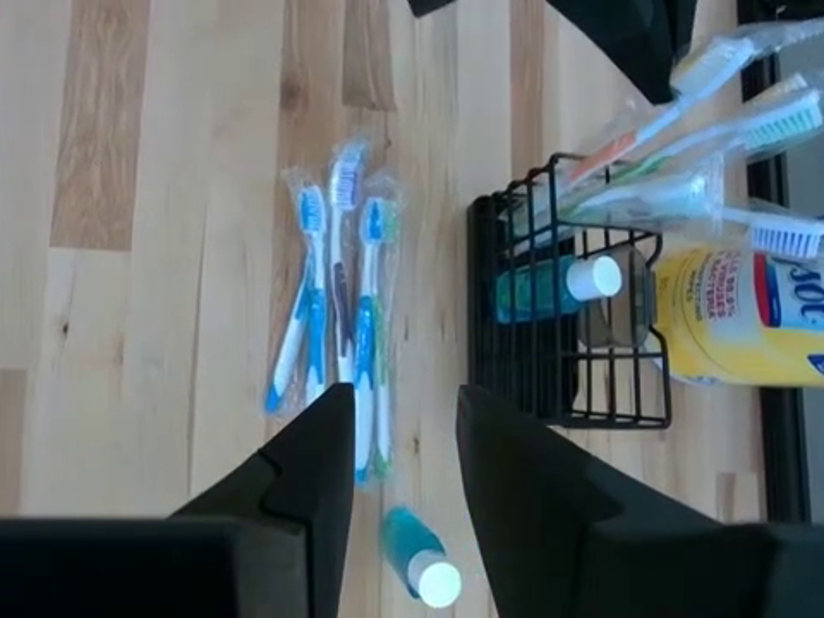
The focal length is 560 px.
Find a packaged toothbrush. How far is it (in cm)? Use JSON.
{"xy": [297, 378], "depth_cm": 35.2}
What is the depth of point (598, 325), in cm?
33.2
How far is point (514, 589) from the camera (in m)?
0.077
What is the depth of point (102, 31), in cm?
35.2
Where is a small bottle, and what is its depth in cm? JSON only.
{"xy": [428, 574], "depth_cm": 27.8}
